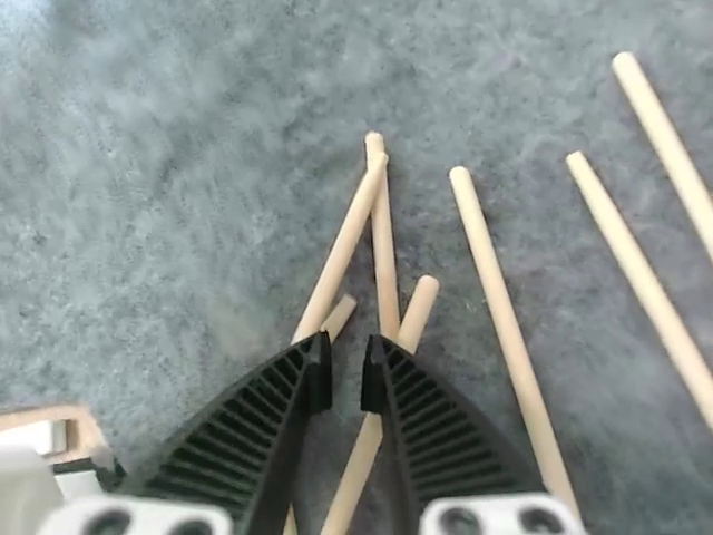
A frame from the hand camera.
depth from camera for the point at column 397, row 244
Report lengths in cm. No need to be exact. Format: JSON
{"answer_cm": 15}
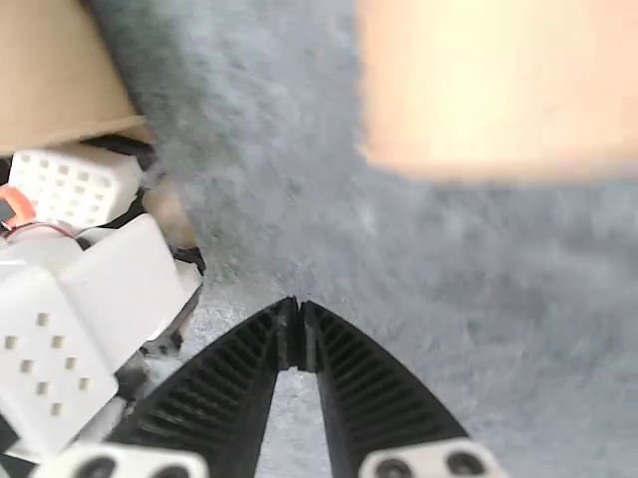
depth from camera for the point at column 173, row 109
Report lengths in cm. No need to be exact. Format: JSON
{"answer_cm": 17}
